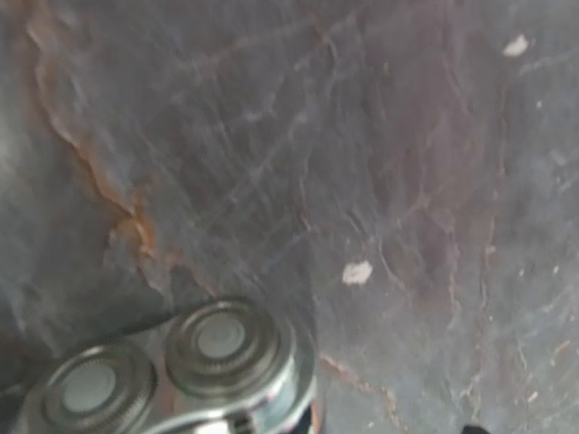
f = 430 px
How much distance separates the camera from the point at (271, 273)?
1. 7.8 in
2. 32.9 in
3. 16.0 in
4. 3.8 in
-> 4. 3.8 in
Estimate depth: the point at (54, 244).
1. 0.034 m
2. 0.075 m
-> 2. 0.075 m
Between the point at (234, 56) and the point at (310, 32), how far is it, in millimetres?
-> 15 mm
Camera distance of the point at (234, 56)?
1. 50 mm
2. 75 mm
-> 2. 75 mm
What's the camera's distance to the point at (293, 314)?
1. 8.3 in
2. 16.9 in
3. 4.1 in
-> 3. 4.1 in
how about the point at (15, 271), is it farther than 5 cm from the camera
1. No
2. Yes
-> 2. Yes
